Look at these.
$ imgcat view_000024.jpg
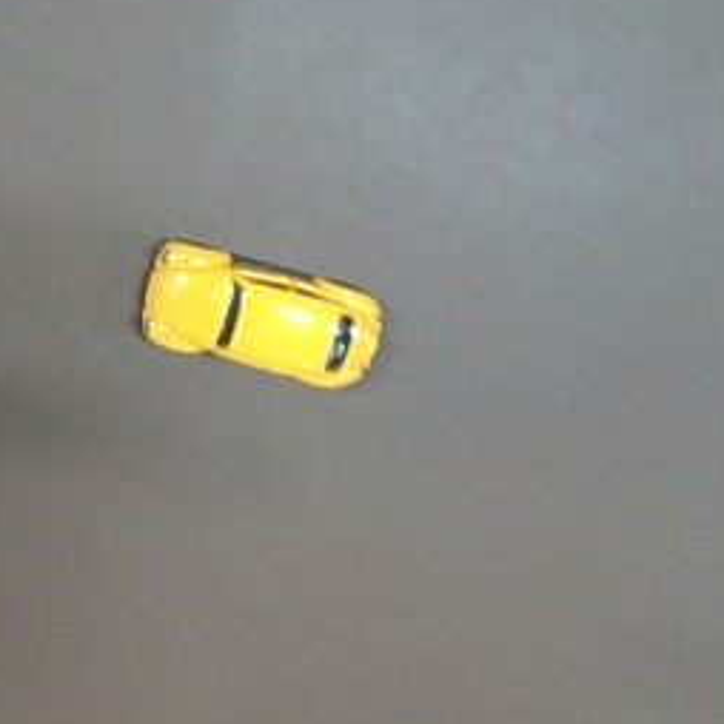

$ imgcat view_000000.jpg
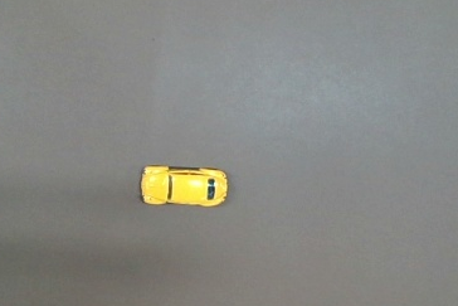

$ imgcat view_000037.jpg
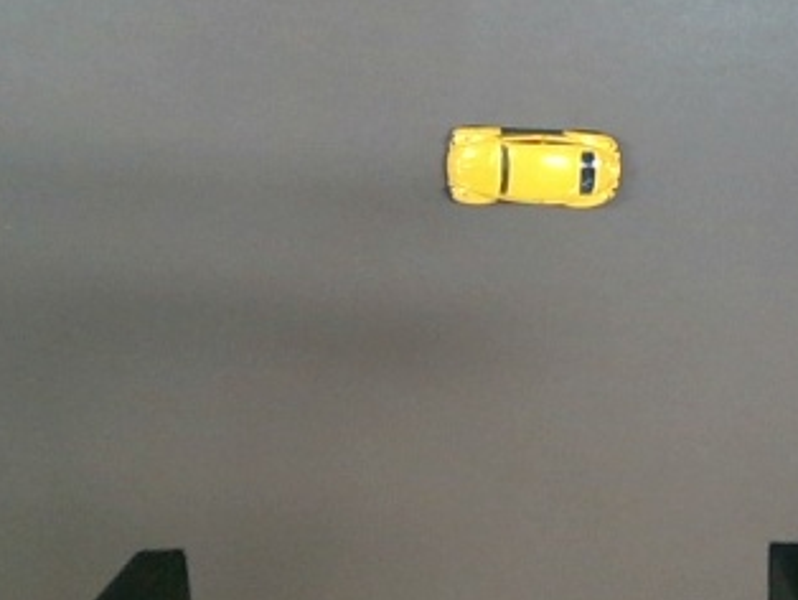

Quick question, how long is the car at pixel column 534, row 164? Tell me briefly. Best guess, 0.105 m.
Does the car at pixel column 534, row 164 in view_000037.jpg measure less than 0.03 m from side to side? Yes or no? no
